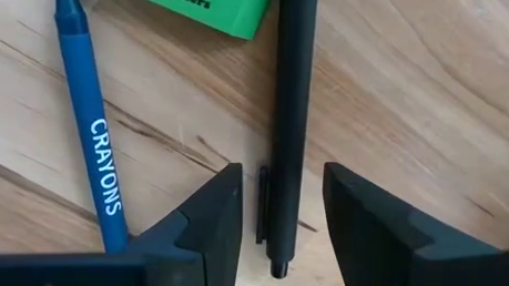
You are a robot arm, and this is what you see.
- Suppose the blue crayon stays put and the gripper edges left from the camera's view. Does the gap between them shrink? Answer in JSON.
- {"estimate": "yes"}
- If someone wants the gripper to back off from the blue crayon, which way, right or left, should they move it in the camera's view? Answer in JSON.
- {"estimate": "right"}
